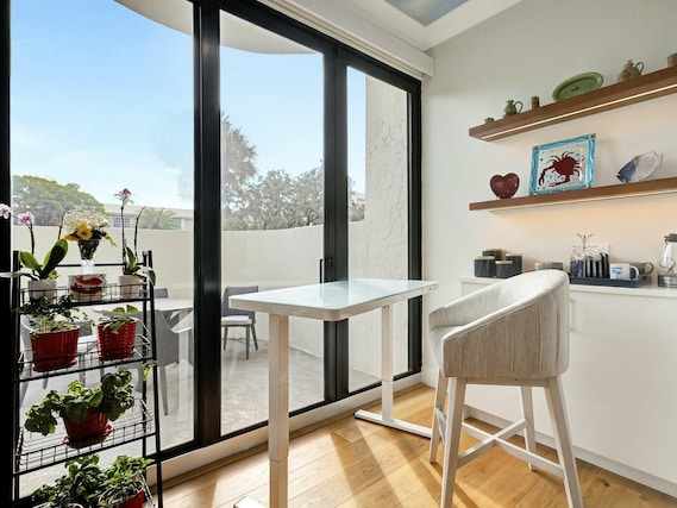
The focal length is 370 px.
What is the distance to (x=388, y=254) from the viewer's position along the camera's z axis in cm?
286

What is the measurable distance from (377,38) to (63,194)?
2.09 meters

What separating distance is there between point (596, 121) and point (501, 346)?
1.46m

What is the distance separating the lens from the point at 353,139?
2611 millimetres

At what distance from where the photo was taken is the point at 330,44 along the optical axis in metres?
2.40

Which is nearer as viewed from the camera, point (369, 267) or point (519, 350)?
point (519, 350)

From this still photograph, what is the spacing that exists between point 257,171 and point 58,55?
0.96 m

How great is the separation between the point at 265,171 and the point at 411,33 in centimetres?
157

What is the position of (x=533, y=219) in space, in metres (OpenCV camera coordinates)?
(1.21, -0.21, 2.21)

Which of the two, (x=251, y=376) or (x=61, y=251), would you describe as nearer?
(x=61, y=251)

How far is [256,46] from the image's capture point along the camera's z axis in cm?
212

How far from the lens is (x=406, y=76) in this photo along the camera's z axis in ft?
9.37

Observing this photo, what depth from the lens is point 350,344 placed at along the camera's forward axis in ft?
8.51

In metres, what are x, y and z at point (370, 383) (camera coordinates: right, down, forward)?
(0.24, 0.96, 2.70)

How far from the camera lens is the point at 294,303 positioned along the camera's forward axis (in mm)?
1329

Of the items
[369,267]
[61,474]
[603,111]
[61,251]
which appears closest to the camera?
[61,251]

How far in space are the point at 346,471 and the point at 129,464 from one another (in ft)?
3.15

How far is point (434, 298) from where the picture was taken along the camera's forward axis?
2845 mm

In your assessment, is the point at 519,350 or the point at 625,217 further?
the point at 625,217

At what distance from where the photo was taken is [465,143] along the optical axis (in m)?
2.61

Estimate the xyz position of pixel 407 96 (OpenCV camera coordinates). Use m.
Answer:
(0.56, -1.27, 2.94)

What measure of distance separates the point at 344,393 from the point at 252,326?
84cm

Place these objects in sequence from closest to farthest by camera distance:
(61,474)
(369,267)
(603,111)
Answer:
(61,474)
(603,111)
(369,267)
